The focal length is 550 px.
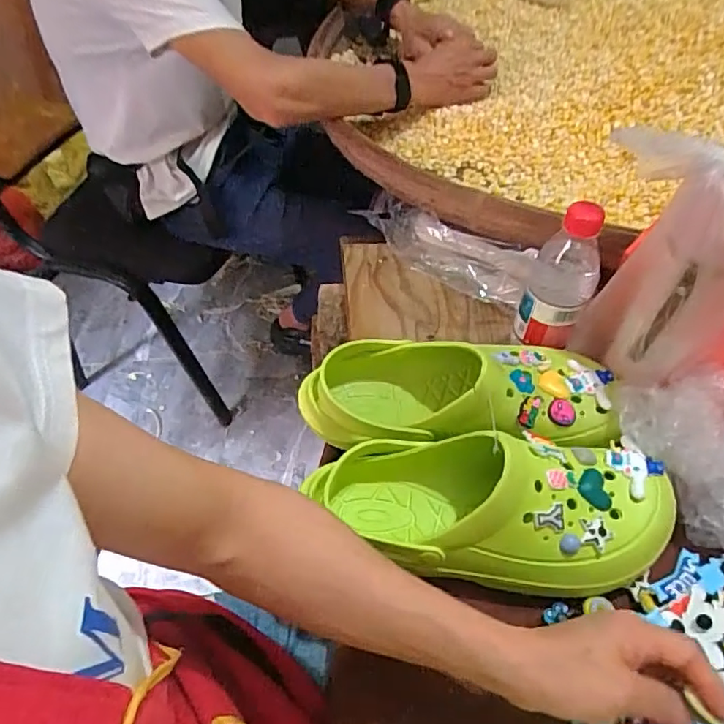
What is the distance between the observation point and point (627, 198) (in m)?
0.673

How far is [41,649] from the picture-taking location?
185mm

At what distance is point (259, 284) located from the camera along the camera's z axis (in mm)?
1775

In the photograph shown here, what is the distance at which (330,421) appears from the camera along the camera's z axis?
0.486m

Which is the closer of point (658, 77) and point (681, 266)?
point (681, 266)

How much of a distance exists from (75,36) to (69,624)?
3.163 ft

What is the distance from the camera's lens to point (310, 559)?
328 millimetres

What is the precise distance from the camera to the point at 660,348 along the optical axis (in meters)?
0.473

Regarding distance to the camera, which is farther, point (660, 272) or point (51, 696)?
point (660, 272)

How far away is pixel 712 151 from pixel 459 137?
496 millimetres

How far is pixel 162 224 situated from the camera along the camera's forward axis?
1.090m

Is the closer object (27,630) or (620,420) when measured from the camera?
(27,630)

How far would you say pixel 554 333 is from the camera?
1.807 ft

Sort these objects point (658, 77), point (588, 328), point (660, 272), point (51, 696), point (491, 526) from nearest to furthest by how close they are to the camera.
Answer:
1. point (51, 696)
2. point (491, 526)
3. point (660, 272)
4. point (588, 328)
5. point (658, 77)

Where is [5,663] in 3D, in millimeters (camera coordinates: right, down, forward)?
(-112, 95, 173)

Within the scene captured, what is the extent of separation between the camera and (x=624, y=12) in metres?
0.951

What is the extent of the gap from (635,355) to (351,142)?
45.8 centimetres

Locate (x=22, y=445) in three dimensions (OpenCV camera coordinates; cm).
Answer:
(-12.6, 3.1, 20.4)

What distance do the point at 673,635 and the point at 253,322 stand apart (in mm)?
1431

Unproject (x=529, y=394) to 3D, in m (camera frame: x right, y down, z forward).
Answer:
(0.145, 0.028, 0.473)

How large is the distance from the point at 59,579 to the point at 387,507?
30.2 cm

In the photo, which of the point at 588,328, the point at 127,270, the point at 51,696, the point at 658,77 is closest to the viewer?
the point at 51,696

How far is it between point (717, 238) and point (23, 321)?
0.423 m
